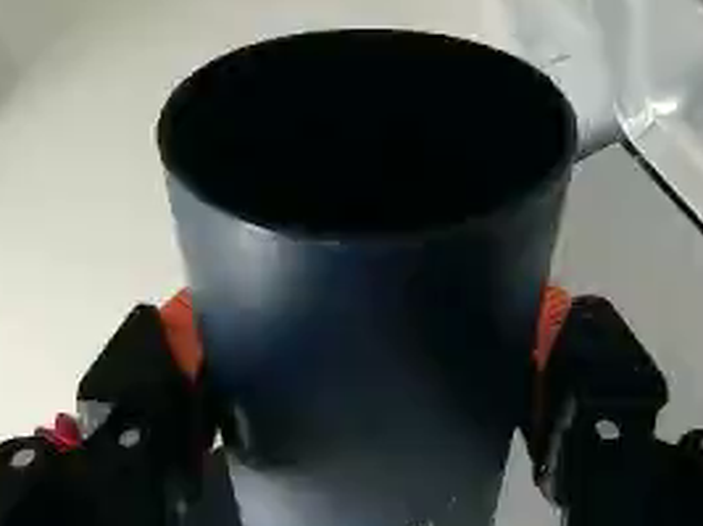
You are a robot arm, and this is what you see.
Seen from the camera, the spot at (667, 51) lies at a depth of 17.1 inches.
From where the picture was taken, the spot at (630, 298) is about 19.1 inches away.
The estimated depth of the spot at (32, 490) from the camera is 4.9 inches.
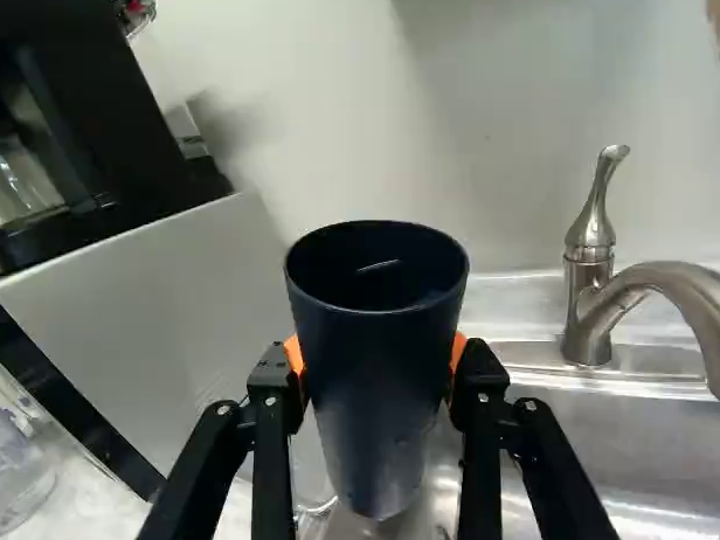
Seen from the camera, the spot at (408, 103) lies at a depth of 16.0 inches.
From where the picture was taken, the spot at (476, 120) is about 15.0 inches away.
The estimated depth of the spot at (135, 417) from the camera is 13.0 inches.
